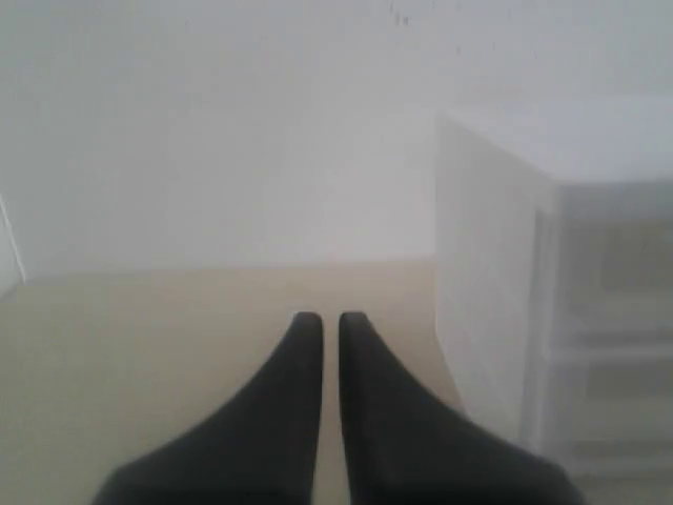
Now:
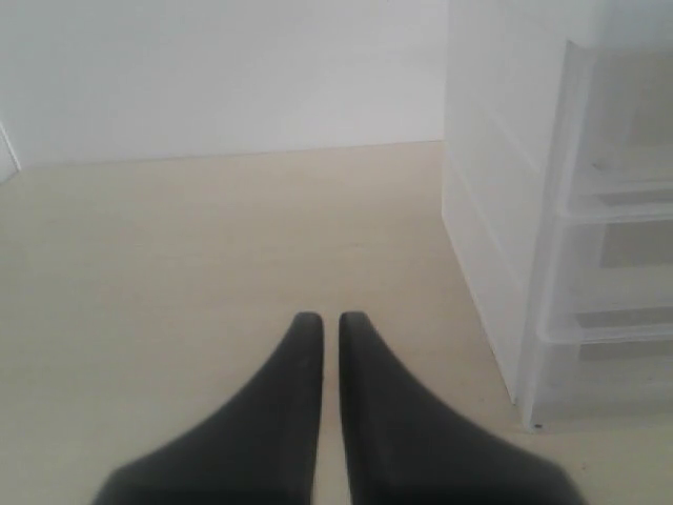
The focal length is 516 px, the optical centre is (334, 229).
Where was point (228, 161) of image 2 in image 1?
[228, 270]
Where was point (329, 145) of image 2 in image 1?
[326, 255]
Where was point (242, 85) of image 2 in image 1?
[245, 201]
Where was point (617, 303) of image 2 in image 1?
[604, 437]
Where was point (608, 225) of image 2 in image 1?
[588, 364]
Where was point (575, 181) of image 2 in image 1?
[555, 324]
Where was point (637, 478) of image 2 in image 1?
out of view
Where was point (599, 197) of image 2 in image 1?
[578, 339]
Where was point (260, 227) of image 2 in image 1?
[258, 341]
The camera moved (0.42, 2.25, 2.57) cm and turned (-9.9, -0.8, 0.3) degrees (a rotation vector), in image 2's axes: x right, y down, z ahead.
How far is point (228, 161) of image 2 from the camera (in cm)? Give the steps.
In image 1: (228, 270)
Lens distortion: small
Without the rotation = (228, 270) rotated by (9.9, 0.8, -0.3) degrees = (235, 181)
Disparity in y = 181 - 161 = 20 px
Pixels from centre = 181 - 229 = -48 px
Depth = (focal length * move down - pixels from centre * move ahead) / disparity = (516 * 2.25 - (-48) * 2.57) / 20 = (1161 - (-123.36)) / 20 = 1284.36 / 20 = 64.2 cm
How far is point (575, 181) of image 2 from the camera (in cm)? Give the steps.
In image 1: (555, 324)
Lens distortion: small
Without the rotation = (555, 324) rotated by (9.9, 0.8, -0.3) degrees = (560, 233)
Disparity in y = 233 - 181 = 52 px
Pixels from centre = 233 - 229 = 4 px
Depth = (focal length * move down - pixels from centre * move ahead) / disparity = (516 * 2.25 - 4 * 2.57) / 52 = (1161 - 10.28) / 52 = 1150.72 / 52 = 22.1 cm
